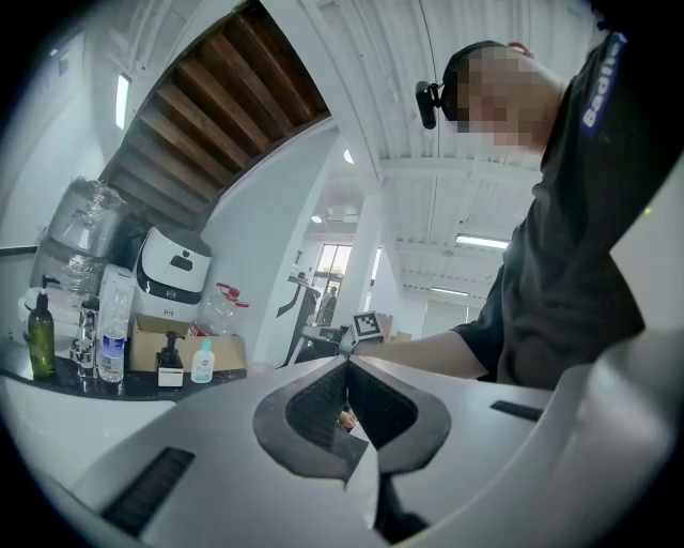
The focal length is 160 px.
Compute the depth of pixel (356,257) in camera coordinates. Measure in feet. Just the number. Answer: 5.7
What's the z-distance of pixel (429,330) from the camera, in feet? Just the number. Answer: 13.1
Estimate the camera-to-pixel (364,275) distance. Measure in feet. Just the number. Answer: 5.3
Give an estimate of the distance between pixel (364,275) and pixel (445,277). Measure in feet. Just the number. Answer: 10.9
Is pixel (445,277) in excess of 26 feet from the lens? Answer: No
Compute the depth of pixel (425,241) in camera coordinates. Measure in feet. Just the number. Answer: 9.8
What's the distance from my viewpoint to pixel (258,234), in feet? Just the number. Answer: 3.6
